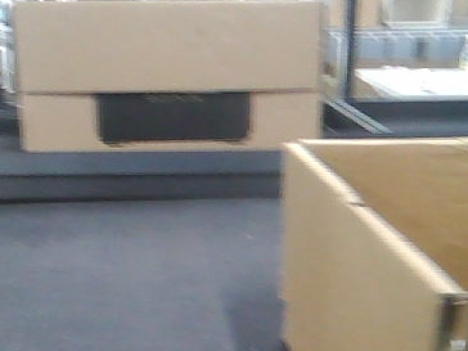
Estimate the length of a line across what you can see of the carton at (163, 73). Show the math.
Real span: about 49.8 cm
Opposite edges: (17, 75), (321, 72)
Apparent span = sqrt((321 - 17)^2 + (75 - 72)^2) = 304 px
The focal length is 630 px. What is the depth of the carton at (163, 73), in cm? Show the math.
Distance from the camera = focal length * real span / apparent span = 630 * 49.8 / 304 = 103.2 cm
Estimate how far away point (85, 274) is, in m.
0.80
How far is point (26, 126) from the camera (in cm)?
101.6
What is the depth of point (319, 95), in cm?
107.9
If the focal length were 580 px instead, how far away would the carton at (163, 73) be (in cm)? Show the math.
Distance from the camera = focal length * real span / apparent span = 580 * 49.8 / 304 = 95.0 cm
